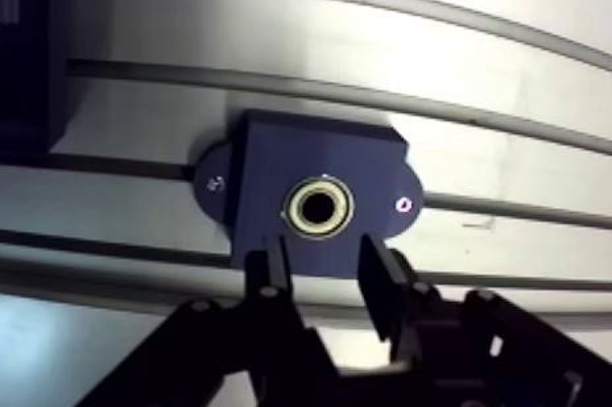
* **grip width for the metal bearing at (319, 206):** 0.032 meters
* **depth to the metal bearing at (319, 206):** 0.236 meters
